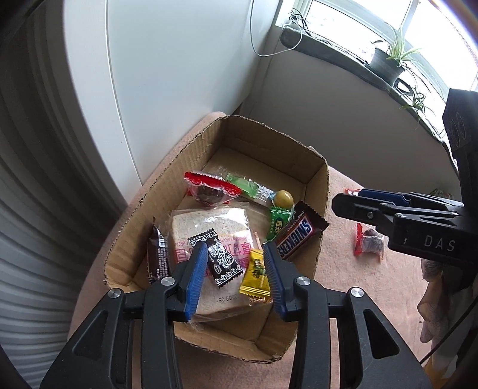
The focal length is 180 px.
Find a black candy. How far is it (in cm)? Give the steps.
Location: (222, 260)
Edges: (200, 233), (231, 280)
Size in the image = √((231 − 200)² + (280 − 233)²) = 56 px
Actual size ≈ 5.0 cm
Depth = focal length × actual size / size in the image = 180 × 5.0 / 56 = 16.1 cm
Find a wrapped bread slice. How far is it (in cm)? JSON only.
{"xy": [208, 221], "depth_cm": 18.4}
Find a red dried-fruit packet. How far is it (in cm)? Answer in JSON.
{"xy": [370, 241], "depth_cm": 23.3}
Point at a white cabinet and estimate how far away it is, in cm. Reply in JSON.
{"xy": [167, 74], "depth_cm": 17.5}
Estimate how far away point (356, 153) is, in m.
0.681
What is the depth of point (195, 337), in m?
0.113
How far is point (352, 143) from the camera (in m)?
0.654
